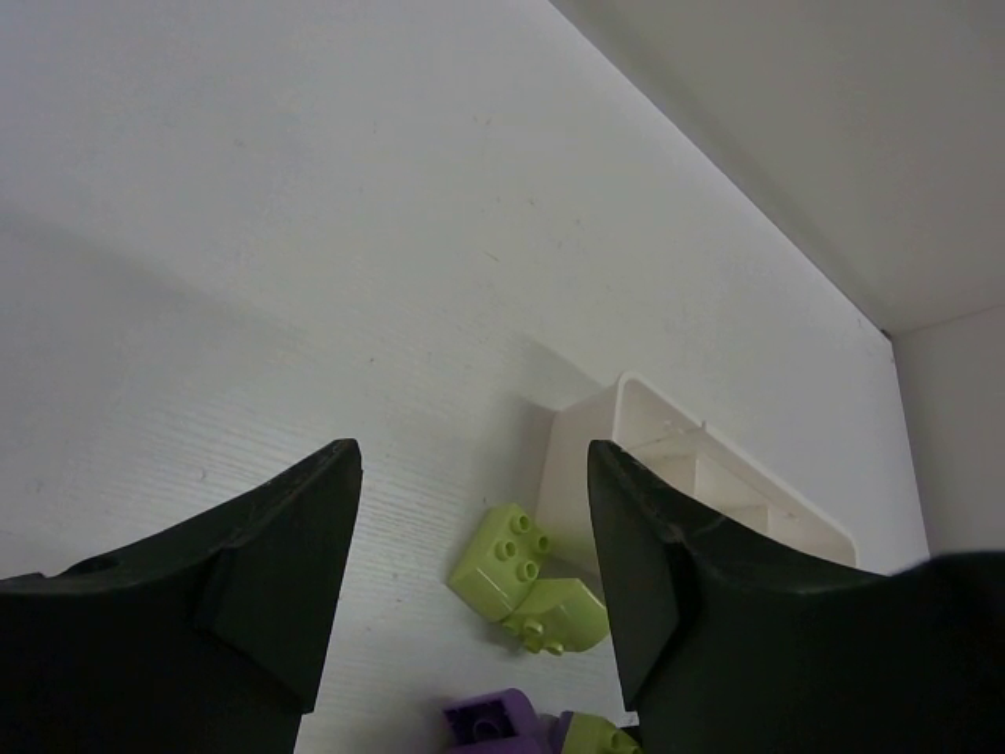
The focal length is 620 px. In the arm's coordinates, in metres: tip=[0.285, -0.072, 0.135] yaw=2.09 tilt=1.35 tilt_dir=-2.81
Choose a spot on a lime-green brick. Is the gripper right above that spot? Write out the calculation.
Lime-green brick: pixel (526, 578)
Where the gripper would land: (278, 528)
Error right in the image ≈ 0.115 m
Error up in the image ≈ -0.014 m
Image right, in the arm's axes = (cos(yaw), sin(yaw)) = (cos(2.09), sin(2.09)) = (-0.496, 0.868)
Image up, in the arm's axes = (-sin(yaw), cos(yaw)) = (-0.868, -0.496)
Move = error right × image right + error up × image up = 0.115 × (-0.496, 0.868) + (-0.014) × (-0.868, -0.496) = (-0.045, 0.107) m
New position = tip + move = (0.285, -0.072) + (-0.045, 0.107) = (0.240, 0.035) m
Length of the move = √((-0.045)² + 0.107²) = 0.116 m
Lined up (within 0.02 m)? 0.116 ≥ 0.02, so no
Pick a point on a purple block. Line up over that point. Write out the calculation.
Purple block: pixel (500, 723)
Where the gripper would land: (278, 528)
Error right in the image ≈ 0.096 m
Error up in the image ≈ -0.074 m
Image right, in the arm's axes = (cos(yaw), sin(yaw)) = (cos(2.09), sin(2.09)) = (-0.496, 0.868)
Image up, in the arm's axes = (-sin(yaw), cos(yaw)) = (-0.868, -0.496)
Move = error right × image right + error up × image up = 0.096 × (-0.496, 0.868) + (-0.074) × (-0.868, -0.496) = (0.017, 0.120) m
New position = tip + move = (0.285, -0.072) + (0.017, 0.120) = (0.302, 0.048) m
Length of the move = √(0.017² + 0.120²) = 0.121 m
Lined up to begin with (within 0.02 m)? 0.121 ≥ 0.02, so no
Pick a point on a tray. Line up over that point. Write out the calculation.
Tray: pixel (691, 472)
Where the gripper would land: (278, 528)
Error right in the image ≈ 0.237 m
Error up in the image ≈ 0.054 m
Image right, in the arm's axes = (cos(yaw), sin(yaw)) = (cos(2.09), sin(2.09)) = (-0.496, 0.868)
Image up, in the arm's axes = (-sin(yaw), cos(yaw)) = (-0.868, -0.496)
Move = error right × image right + error up × image up = 0.237 × (-0.496, 0.868) + 0.054 × (-0.868, -0.496) = (-0.164, 0.179) m
New position = tip + move = (0.285, -0.072) + (-0.164, 0.179) = (0.121, 0.107) m
Length of the move = √((-0.164)² + 0.179²) = 0.243 m
Lined up to begin with (within 0.02 m)? 0.243 ≥ 0.02, so no
